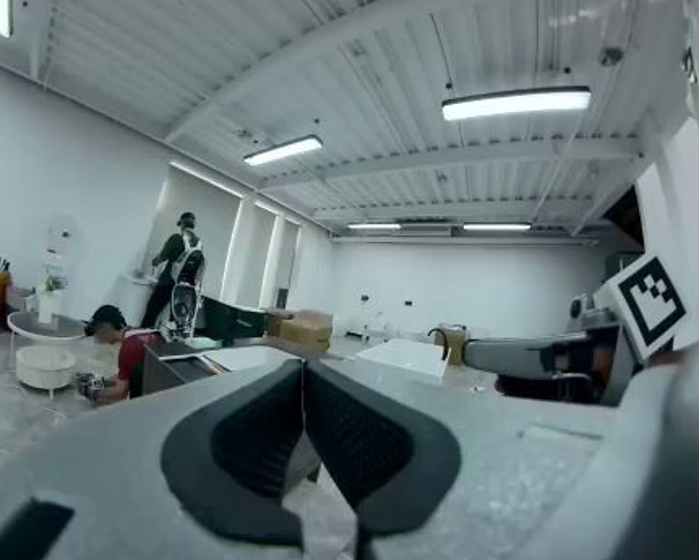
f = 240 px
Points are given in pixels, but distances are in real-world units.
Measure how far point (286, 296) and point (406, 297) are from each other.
My estimate is 2.805 m.

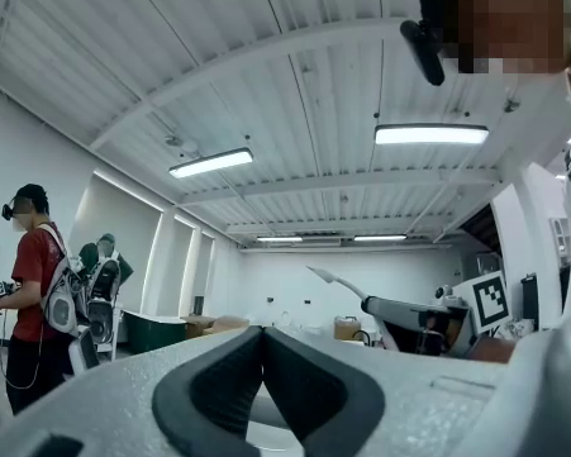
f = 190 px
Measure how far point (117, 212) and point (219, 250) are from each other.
My estimate is 2.834 m.

